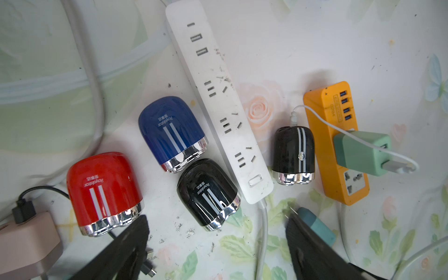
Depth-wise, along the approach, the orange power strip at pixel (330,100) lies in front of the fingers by 14.0 cm.
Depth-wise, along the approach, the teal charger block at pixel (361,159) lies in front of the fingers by 8.5 cm.
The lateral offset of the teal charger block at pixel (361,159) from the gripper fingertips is 16.2 cm to the right.
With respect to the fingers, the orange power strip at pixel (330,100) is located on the right.
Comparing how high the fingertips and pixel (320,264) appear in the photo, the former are higher.
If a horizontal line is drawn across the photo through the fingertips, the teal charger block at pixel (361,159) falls above it.
